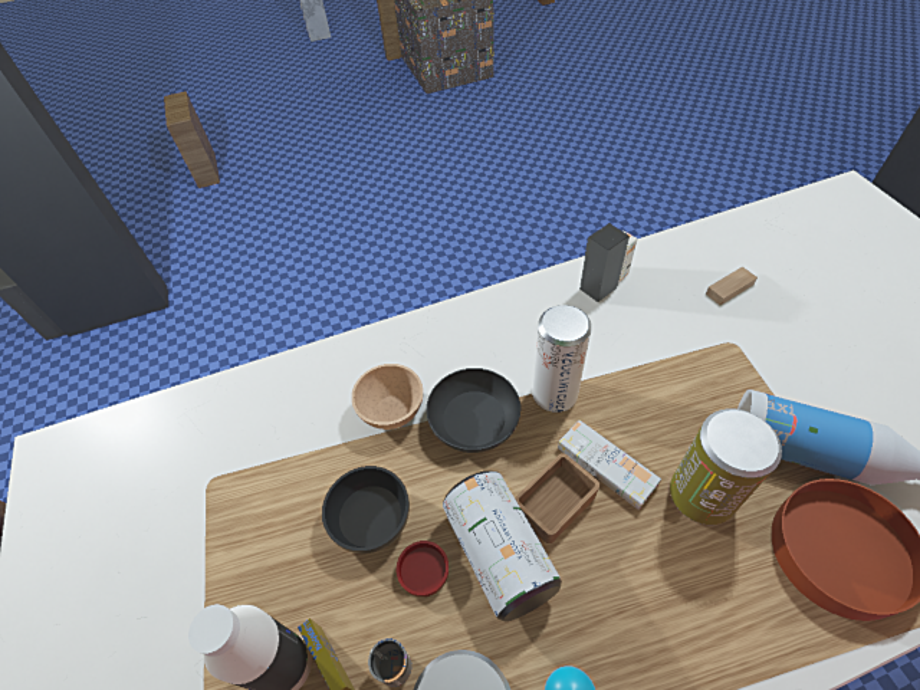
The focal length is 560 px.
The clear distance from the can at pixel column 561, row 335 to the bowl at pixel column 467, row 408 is 0.8 inches.
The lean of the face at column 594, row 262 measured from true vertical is 0°.
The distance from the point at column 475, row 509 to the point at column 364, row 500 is 5.4 inches.
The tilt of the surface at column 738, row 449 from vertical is 90°.
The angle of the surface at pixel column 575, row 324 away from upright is 90°.
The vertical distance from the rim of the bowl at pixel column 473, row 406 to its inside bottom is 1.0 inches.
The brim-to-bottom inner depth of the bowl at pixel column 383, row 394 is 1.5 inches.
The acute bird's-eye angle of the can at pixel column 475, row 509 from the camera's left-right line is 64°.
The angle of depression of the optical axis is 53°.
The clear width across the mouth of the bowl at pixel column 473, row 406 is 4.1 inches.
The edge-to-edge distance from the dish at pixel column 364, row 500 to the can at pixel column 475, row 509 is 1.3 inches.
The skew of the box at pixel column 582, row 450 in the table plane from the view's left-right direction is 44°.
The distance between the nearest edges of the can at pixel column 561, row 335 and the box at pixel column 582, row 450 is 0.9 inches.
